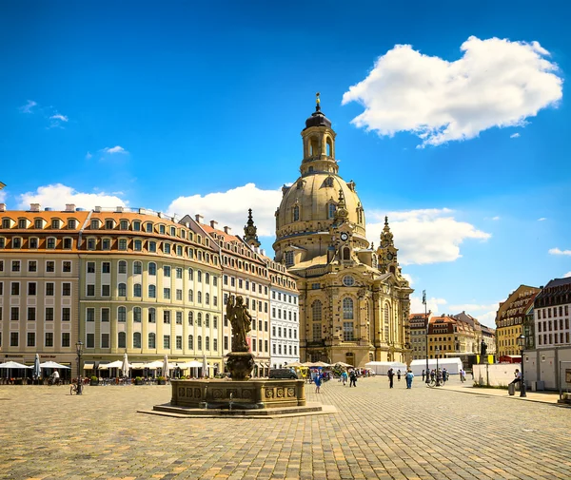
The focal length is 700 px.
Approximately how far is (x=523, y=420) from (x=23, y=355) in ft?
186

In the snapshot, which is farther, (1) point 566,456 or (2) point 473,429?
(2) point 473,429

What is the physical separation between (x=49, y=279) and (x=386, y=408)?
47564 mm

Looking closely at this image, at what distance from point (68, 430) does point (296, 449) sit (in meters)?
8.75

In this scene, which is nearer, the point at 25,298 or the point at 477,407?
the point at 477,407

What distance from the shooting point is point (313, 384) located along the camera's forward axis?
252 feet

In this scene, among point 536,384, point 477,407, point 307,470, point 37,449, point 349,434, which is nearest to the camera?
point 307,470

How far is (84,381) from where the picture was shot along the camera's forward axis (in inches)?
2682

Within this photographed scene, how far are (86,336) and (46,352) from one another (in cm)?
416

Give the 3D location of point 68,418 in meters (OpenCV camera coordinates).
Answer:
(-8.53, 7.05, 27.77)

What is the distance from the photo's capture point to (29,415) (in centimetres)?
2900

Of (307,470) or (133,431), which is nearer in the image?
(307,470)

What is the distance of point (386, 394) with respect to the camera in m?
52.2

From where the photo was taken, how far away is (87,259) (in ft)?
244

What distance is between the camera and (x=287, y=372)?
5641 cm

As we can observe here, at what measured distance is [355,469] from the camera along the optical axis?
51.1 ft

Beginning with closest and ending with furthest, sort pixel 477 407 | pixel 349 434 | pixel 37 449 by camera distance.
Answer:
pixel 37 449 < pixel 349 434 < pixel 477 407

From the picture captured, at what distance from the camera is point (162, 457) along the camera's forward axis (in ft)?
55.8

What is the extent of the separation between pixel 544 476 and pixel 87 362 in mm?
63941

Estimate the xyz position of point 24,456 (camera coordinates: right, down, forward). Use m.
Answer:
(-6.33, 5.26, 17.06)

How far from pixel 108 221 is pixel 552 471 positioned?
219 feet

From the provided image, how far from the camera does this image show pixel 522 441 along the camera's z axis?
20.4 m

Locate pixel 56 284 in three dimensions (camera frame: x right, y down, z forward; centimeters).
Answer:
(-2384, 466, 7338)
